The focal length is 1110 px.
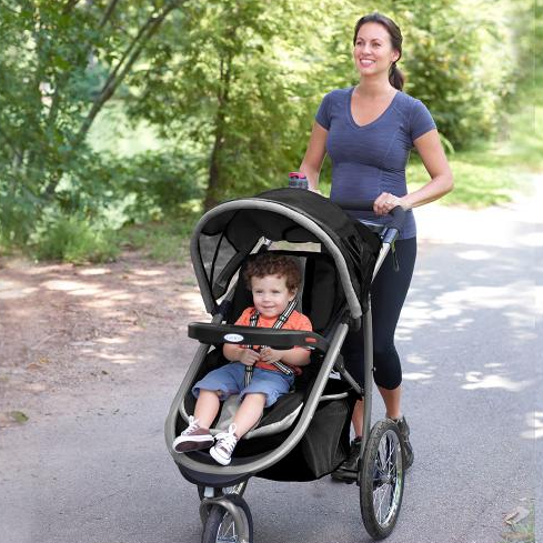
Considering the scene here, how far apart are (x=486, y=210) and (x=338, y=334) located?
972cm

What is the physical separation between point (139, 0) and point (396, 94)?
6.27 metres

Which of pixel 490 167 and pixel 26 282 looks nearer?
pixel 26 282

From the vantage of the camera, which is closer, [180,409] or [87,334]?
[180,409]

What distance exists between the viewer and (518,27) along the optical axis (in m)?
23.2

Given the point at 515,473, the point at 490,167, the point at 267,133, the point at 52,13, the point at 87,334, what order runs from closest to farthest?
the point at 515,473
the point at 87,334
the point at 52,13
the point at 267,133
the point at 490,167

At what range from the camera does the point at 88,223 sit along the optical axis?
1076cm

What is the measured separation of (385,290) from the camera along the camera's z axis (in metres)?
4.93

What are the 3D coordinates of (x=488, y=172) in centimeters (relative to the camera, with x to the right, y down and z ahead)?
(326, -149, 1674)

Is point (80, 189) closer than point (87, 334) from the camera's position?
No

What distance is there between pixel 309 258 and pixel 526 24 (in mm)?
21101

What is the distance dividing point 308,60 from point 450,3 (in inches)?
235

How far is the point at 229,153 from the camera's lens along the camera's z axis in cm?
1220

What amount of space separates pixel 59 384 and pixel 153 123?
5737mm

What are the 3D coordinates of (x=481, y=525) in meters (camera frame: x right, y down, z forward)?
(0.91, 1.10, 4.81)

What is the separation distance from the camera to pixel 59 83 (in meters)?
10.4

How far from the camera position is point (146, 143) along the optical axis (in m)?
16.0

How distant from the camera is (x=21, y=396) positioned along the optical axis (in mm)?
6608

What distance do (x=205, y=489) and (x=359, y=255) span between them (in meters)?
1.11

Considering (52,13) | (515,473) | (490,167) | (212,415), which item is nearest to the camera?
(212,415)

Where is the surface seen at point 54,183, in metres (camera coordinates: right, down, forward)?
(-2.06, -0.84, 10.57)

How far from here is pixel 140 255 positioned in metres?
10.6

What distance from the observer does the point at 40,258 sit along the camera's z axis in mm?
10298
